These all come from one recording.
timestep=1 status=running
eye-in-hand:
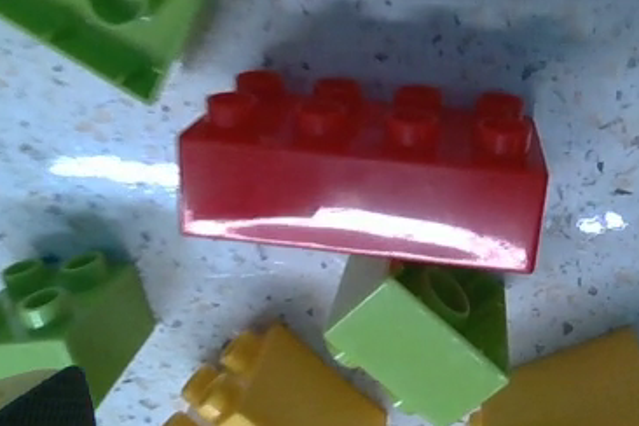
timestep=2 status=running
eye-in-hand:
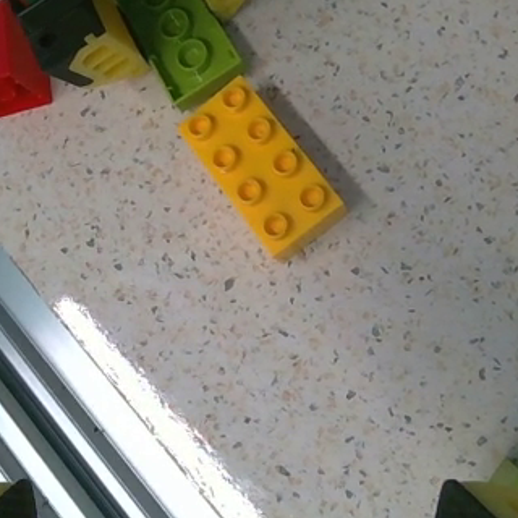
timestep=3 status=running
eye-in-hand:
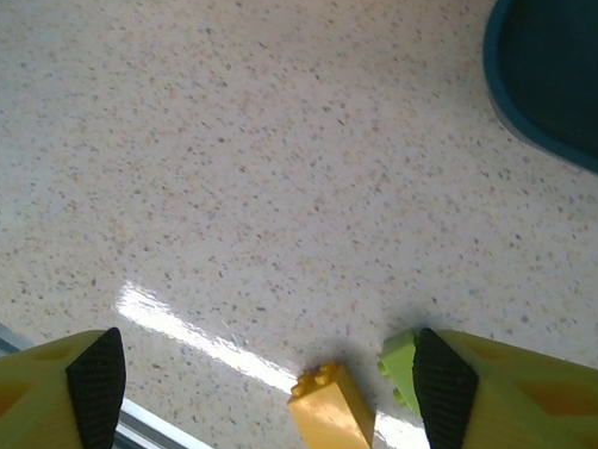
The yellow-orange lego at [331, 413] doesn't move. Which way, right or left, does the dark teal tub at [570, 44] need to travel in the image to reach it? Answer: Left.
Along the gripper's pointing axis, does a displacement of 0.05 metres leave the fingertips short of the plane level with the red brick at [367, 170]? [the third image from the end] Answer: No.
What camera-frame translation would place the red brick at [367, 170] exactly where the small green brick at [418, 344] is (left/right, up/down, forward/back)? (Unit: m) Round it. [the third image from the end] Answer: Right: 0.01 metres; down: 0.03 metres; forward: 0.01 metres.
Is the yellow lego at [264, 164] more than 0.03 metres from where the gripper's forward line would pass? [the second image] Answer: No.
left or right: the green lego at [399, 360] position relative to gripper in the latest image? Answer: Right.
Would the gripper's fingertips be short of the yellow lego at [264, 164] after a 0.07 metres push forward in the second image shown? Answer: Yes.
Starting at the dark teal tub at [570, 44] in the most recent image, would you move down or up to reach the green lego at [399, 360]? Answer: Down.
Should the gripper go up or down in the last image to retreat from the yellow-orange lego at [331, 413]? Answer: Up.
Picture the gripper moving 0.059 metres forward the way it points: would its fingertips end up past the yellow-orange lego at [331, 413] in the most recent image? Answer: No.
